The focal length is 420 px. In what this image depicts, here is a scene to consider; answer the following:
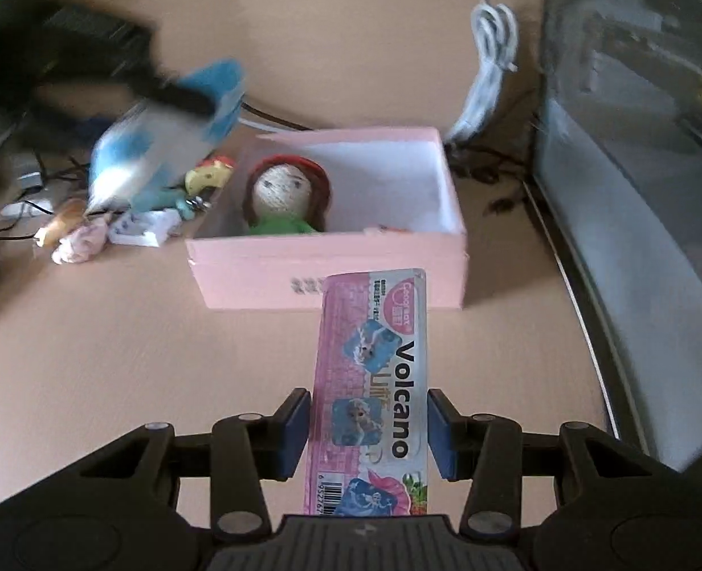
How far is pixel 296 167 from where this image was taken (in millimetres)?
363

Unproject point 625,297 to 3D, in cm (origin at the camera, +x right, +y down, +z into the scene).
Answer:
(15.1, 0.6, 19.9)

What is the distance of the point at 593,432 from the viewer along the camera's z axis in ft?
0.256

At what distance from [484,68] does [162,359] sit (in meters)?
0.405

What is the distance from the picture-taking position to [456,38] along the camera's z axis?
38.4 cm

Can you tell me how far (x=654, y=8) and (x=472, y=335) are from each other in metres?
0.246

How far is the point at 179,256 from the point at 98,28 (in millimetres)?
280

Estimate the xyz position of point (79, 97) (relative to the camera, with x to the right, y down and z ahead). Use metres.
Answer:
(-0.390, -0.268, 0.469)

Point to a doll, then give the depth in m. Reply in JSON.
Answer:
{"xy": [284, 198], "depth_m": 0.350}

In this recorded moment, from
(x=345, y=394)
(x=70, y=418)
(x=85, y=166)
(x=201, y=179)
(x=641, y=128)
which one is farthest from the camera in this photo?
(x=85, y=166)

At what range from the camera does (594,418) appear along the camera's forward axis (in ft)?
0.733

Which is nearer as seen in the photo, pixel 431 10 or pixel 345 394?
pixel 345 394

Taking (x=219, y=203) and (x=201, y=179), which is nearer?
(x=219, y=203)

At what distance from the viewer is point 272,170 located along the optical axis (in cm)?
36.2

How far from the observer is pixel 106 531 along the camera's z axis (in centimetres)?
4.7

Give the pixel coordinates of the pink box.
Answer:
(328, 266)

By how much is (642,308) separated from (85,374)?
1.251 feet

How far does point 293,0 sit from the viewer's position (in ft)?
1.251

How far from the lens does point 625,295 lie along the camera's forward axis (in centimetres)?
19.9
